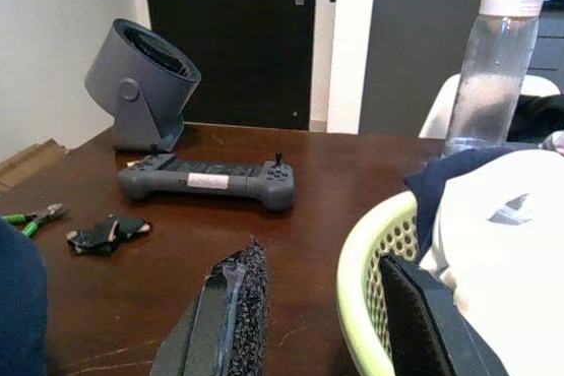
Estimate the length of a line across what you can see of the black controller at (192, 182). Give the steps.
Real span ≈ 20.6 cm
Edge pixels: (120, 182), (294, 182)
Span in the image = 294 - 120 = 174 px
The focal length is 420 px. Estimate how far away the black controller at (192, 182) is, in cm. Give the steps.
Distance = focal length * real span / span in the image = 420 * 20.6 / 174 = 49.7 cm
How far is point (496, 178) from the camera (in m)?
0.302
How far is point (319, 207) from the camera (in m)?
0.506
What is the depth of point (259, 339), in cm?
8.7
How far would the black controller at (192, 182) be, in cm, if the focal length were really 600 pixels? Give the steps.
Distance = focal length * real span / span in the image = 600 * 20.6 / 174 = 71.0 cm
